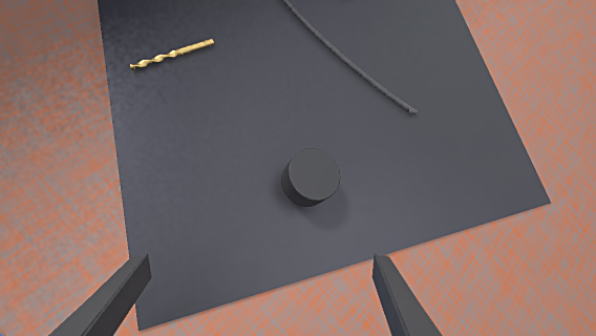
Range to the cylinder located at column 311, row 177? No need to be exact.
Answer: 0.25 m
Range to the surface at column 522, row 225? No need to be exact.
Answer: 0.33 m
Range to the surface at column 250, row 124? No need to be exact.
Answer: 0.27 m
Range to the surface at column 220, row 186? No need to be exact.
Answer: 0.25 m
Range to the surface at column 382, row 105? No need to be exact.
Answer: 0.32 m
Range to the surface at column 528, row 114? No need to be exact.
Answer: 0.39 m
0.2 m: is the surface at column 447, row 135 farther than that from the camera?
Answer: Yes
